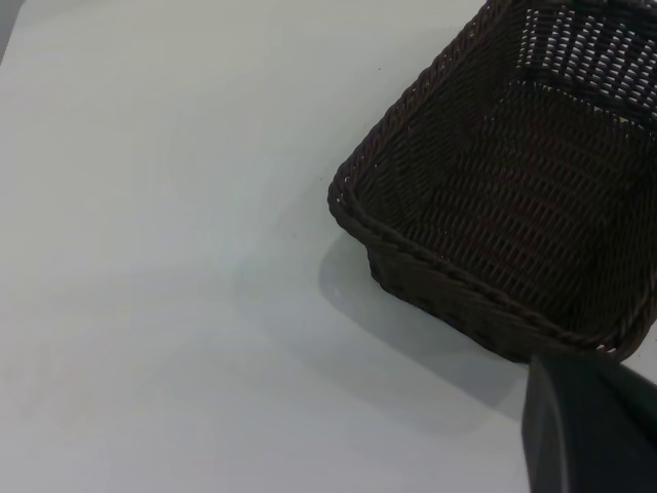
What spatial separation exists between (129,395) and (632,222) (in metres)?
0.385

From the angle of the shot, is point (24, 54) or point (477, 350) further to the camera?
point (24, 54)

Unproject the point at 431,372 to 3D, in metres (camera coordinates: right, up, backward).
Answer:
(0.068, -0.083, -0.442)

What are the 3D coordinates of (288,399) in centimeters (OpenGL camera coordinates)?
(-3.2, -10.0, -43.3)

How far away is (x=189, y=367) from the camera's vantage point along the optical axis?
0.447m

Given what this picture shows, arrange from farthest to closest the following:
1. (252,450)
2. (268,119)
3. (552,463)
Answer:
(268,119) > (252,450) > (552,463)

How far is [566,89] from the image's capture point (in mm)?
554

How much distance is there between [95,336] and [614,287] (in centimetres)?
36.4

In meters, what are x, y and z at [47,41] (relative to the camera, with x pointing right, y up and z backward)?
(-0.292, 0.216, -0.645)

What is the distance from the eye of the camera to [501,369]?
0.442m

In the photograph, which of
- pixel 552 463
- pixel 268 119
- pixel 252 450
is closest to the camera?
pixel 552 463

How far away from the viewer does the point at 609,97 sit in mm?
531

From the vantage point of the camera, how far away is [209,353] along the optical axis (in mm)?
452

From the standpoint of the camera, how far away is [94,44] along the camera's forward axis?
64.0 cm

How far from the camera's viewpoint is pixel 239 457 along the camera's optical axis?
1.351ft

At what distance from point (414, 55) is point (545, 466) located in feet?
1.917

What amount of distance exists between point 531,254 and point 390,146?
0.143 meters

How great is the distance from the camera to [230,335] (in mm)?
460

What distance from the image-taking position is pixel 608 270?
1.482ft

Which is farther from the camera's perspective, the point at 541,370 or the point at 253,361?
the point at 253,361

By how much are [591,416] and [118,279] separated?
44.2 cm

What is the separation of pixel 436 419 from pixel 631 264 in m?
0.164

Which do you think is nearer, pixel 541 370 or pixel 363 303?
pixel 541 370
